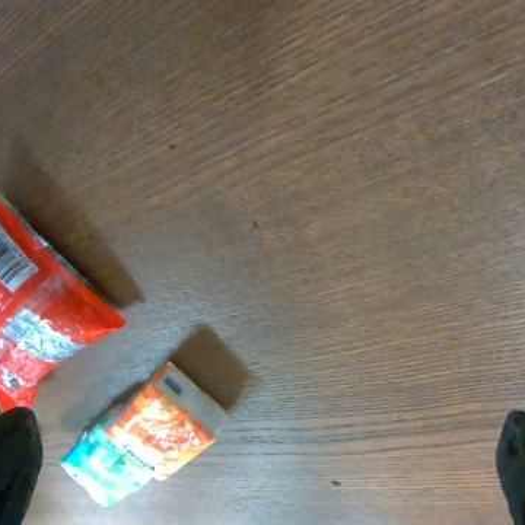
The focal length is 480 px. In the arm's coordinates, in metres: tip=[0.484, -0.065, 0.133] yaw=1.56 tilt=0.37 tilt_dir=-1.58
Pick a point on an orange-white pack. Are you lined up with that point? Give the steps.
Orange-white pack: at (19, 312)
Where the gripper would land: (382, 217)
Error right in the image ≈ -0.202 m
Error up in the image ≈ -0.075 m
Image right, in the arm's axes = (cos(yaw), sin(yaw)) = (cos(1.56), sin(1.56)) = (0.011, 1.000)
Image up, in the arm's axes = (-sin(yaw), cos(yaw)) = (-1.000, 0.011)
Move = error right * image right + error up * image up = -0.202 * (0.011, 1.000) + (-0.075) * (-1.000, 0.011) = (0.073, -0.203) m
New position = tip + move = (0.484, -0.065) + (0.073, -0.203) = (0.557, -0.268) m
Length of the move = sqrt(0.073^2 + (-0.203)^2) = 0.216 m
Lined up (within 0.02 m)? 0.216 >= 0.02, so no
